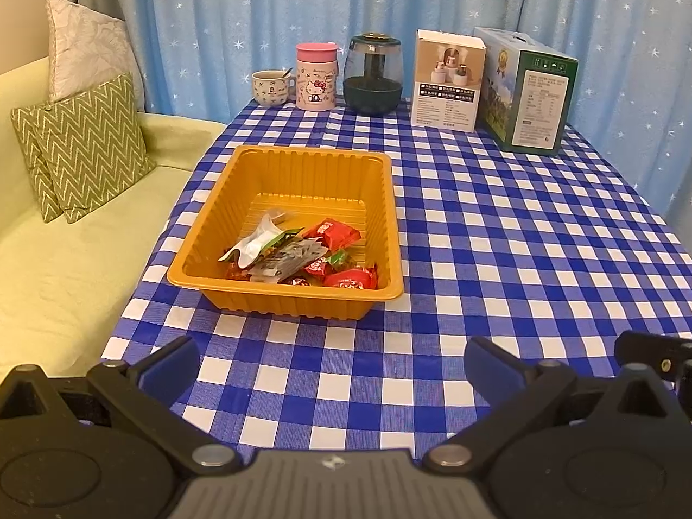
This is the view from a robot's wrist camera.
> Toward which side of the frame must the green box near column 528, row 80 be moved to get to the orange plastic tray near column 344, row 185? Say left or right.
left
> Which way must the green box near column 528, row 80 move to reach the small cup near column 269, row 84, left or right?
left
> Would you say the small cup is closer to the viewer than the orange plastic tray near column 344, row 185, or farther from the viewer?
farther
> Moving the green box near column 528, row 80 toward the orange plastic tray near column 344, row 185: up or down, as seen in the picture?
down
